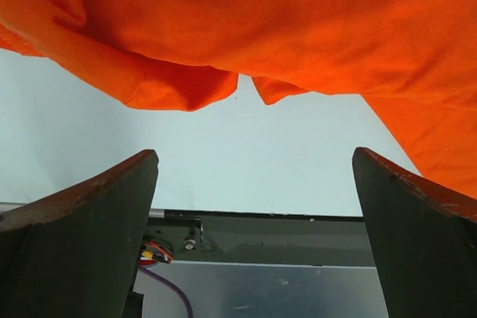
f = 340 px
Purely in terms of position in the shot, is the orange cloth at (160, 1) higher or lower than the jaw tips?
higher

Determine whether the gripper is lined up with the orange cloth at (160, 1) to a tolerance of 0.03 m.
no

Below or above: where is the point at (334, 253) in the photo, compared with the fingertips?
below

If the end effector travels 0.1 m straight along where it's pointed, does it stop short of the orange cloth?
no

